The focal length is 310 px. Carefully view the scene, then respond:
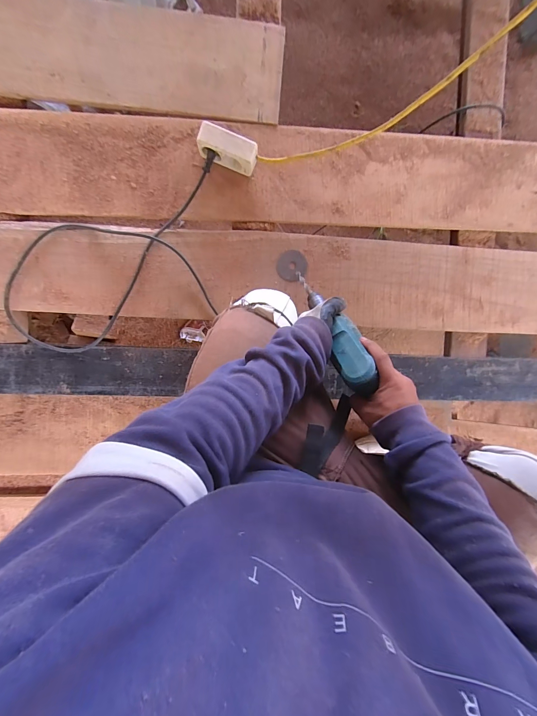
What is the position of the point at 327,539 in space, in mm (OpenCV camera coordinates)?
(46, 143, 245)

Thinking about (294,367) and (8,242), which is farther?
(8,242)

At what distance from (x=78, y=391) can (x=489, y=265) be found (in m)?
0.93

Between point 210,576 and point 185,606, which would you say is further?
point 210,576

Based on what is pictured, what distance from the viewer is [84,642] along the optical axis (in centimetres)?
11.4

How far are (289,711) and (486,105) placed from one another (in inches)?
40.74

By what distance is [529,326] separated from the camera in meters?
0.71

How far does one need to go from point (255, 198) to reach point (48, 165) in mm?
406

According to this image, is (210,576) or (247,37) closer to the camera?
(210,576)

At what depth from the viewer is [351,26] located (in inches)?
66.26

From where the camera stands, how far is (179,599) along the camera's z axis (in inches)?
5.77

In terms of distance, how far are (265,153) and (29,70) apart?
48.1 cm

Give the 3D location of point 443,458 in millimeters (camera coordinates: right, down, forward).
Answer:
(211, 122, 376)

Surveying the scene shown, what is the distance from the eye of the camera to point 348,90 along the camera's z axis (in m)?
1.65

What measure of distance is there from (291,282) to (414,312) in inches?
11.02

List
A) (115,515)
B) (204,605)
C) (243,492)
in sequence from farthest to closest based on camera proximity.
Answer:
1. (243,492)
2. (115,515)
3. (204,605)

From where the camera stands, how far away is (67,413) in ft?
2.33

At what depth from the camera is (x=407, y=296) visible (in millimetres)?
677

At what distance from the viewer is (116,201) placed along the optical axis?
61.9cm

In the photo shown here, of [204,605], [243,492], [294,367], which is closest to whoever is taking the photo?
[204,605]

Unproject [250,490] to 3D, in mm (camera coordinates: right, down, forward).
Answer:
(-15, 105, 248)

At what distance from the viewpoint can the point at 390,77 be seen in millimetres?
1699

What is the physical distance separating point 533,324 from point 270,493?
78.1 centimetres
